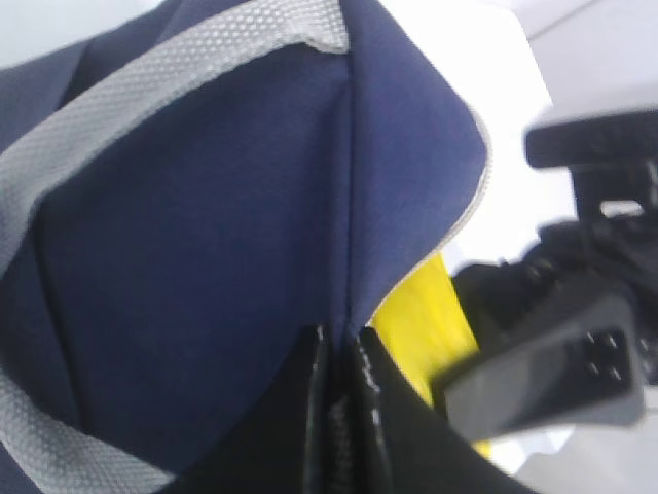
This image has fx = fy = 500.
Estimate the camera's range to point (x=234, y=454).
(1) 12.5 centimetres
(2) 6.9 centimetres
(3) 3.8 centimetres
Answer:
2
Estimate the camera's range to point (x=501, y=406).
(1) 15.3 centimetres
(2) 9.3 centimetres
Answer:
1
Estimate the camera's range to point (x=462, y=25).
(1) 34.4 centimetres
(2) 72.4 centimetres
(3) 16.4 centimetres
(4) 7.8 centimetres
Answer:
2
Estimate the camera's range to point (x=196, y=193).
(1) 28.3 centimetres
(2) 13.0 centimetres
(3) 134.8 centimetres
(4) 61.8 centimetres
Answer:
2
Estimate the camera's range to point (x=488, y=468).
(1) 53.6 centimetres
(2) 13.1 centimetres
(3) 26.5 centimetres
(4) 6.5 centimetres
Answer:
4
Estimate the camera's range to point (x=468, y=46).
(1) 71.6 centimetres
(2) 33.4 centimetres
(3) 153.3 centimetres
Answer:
1
